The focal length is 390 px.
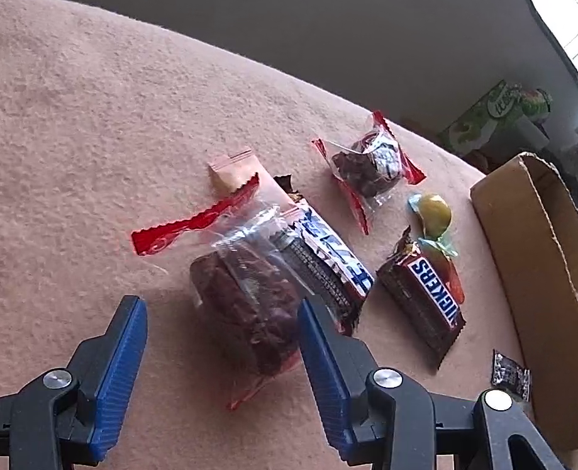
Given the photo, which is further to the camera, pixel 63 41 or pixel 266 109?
pixel 266 109

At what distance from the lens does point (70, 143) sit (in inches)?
5.54

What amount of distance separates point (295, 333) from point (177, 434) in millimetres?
55

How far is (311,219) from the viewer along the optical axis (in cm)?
17.5

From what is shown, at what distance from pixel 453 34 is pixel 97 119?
0.787 metres

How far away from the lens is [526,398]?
0.240 m

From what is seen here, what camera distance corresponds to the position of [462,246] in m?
0.284

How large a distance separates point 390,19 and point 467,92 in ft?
1.066

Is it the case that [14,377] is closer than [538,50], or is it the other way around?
[14,377]

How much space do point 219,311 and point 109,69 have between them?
0.135m

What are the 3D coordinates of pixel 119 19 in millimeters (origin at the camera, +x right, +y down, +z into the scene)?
(-97, -128, 187)

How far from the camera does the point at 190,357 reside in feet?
0.443

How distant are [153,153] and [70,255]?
6.2cm

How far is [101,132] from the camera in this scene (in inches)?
5.97

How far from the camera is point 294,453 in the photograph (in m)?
0.141

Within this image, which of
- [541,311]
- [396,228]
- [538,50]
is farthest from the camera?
[538,50]

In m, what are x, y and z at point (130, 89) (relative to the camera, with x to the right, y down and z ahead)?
(-0.077, -0.072, 0.170)

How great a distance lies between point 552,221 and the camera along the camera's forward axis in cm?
38.7

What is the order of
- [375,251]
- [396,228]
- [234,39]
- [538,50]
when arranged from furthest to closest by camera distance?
[538,50] > [234,39] > [396,228] > [375,251]

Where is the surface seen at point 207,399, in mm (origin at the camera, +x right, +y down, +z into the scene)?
(-28, 61, 132)

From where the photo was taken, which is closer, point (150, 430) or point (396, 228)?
point (150, 430)

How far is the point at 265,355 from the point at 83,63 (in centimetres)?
16.1

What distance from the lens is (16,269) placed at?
109 millimetres
